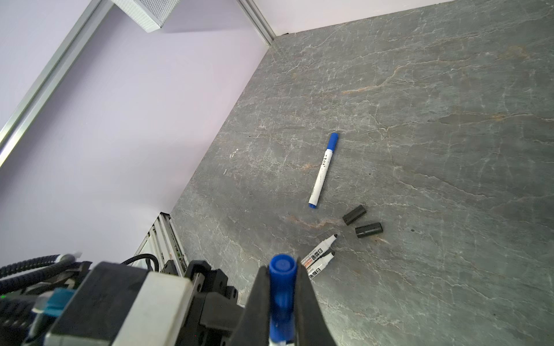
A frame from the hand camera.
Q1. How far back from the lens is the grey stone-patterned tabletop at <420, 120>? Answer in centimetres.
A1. 29.7

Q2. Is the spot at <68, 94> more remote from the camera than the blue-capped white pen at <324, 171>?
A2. Yep

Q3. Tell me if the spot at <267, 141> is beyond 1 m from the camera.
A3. Nope

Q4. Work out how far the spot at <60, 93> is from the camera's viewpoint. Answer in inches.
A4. 18.2

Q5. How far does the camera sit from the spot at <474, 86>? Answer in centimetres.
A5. 27.1

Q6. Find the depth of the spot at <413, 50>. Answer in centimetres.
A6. 35.0

